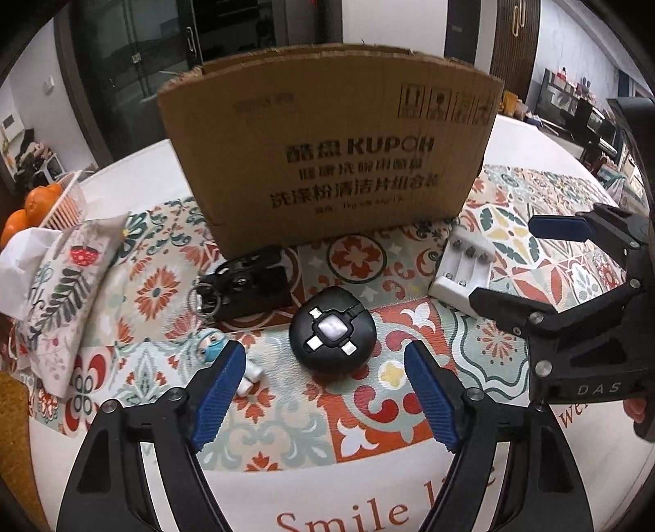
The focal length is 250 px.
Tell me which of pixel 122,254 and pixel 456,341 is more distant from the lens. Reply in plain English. Of pixel 122,254 and pixel 456,341, the one farther from the camera is pixel 122,254.
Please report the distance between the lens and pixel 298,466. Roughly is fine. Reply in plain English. The depth of pixel 298,466 is 12 cm.
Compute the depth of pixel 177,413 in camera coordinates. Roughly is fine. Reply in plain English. In this image, the depth of pixel 177,413 is roughly 6 cm.
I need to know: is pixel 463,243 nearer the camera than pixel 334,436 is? no
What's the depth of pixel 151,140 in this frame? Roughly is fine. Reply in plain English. The estimated depth of pixel 151,140 from the camera is 46 cm.
